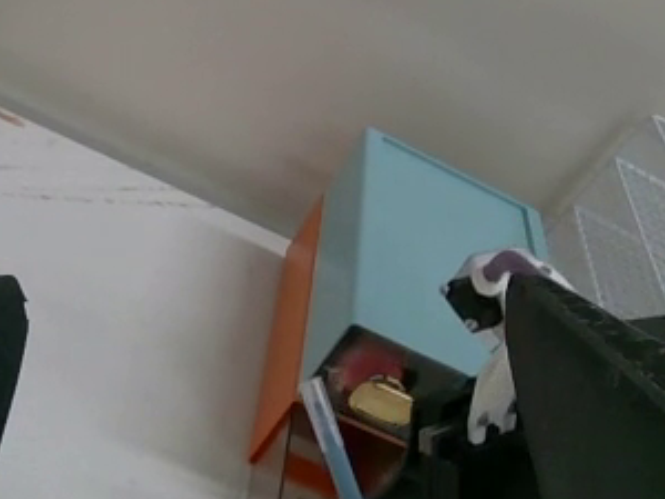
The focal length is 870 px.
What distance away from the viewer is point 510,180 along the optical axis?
763mm

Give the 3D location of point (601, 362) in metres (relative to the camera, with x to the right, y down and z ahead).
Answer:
(0.031, 0.013, 0.103)

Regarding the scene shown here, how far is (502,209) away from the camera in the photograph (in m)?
0.68

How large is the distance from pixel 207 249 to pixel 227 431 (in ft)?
0.58

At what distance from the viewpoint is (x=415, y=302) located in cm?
53.6

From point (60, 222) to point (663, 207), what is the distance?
0.50 metres

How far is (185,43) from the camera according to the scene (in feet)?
2.31

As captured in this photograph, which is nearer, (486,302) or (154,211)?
(486,302)

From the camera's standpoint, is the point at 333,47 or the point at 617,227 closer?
the point at 333,47

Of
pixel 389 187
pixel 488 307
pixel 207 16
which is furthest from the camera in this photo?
pixel 207 16

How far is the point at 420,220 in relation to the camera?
2.006 ft

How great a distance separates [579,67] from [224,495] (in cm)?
42.5

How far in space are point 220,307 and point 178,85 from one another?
0.651 ft

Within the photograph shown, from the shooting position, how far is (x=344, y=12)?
679 mm

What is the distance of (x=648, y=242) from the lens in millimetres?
764

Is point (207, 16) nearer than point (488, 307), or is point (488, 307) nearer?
point (488, 307)

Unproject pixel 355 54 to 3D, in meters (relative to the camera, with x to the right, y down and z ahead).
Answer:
(0.018, -0.159, 0.701)

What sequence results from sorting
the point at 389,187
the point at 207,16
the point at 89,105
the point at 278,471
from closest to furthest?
the point at 278,471 < the point at 389,187 < the point at 207,16 < the point at 89,105

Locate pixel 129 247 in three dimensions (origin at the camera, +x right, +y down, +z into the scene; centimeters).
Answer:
(-15.7, -0.2, 66.6)

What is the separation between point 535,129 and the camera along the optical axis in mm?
731

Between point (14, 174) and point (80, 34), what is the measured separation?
0.444 ft

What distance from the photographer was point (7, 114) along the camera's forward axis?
705mm

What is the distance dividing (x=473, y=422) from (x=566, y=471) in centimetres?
25.0
